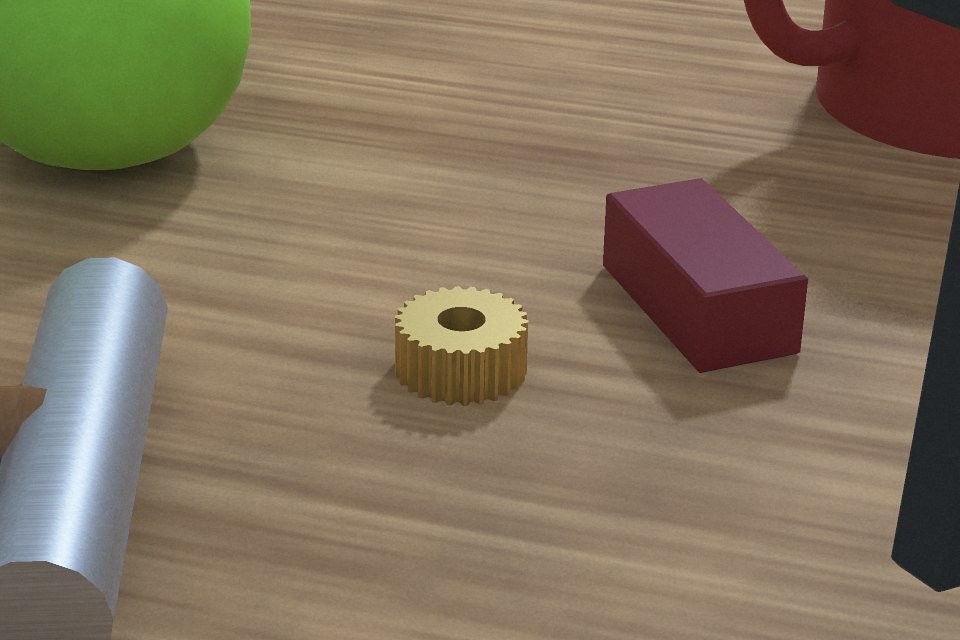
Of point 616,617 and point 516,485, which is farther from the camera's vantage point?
point 516,485

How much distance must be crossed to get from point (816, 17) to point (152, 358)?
297 mm

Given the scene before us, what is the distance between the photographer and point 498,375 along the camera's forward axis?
45.2 centimetres

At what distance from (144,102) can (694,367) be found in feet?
0.508

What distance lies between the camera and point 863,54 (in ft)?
1.855

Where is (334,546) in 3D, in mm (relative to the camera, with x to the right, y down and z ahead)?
(-29, 45, 406)

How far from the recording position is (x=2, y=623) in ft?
1.194

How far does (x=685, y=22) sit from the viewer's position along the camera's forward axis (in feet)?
2.116

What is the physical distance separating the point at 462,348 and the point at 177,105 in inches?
4.70

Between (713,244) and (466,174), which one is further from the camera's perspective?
(466,174)

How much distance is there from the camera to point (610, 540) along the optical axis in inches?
16.12

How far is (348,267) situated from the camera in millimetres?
505

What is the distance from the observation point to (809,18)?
2.131 ft

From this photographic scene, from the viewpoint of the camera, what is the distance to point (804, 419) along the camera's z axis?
449 millimetres

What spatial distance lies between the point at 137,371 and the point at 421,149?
0.528 feet

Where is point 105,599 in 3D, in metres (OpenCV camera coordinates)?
(-0.066, 0.049, 0.362)

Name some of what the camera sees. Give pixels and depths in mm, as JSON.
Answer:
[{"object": "gear", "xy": [461, 345], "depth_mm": 447}]

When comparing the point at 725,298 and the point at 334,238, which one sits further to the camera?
the point at 334,238
